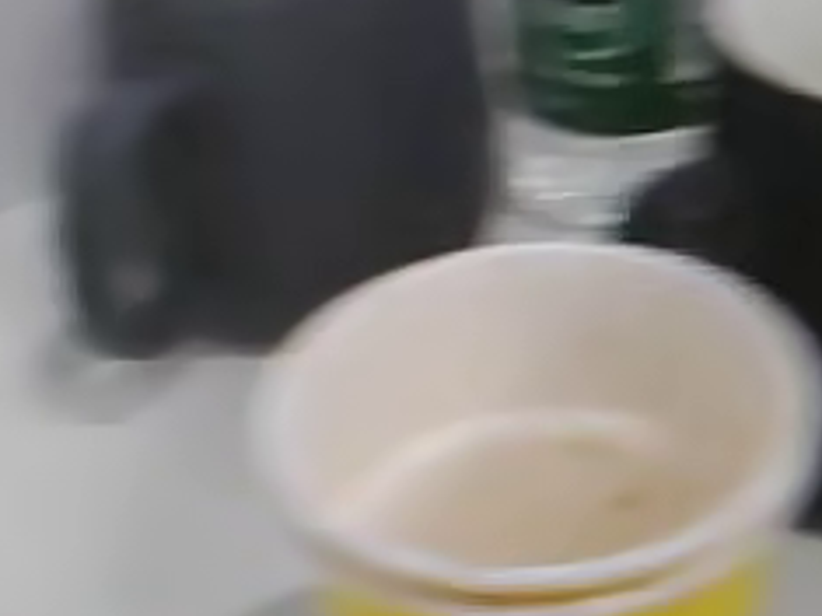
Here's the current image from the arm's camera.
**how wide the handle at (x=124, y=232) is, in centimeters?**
2.7 cm or so.

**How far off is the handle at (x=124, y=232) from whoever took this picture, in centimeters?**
The depth is 34.8 cm.

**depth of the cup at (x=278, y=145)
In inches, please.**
The cup at (x=278, y=145) sits about 13.5 in away.

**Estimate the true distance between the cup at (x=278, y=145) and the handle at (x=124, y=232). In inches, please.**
It comes to 1.4 in.

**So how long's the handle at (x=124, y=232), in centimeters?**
I'd put the handle at (x=124, y=232) at 5.7 cm.

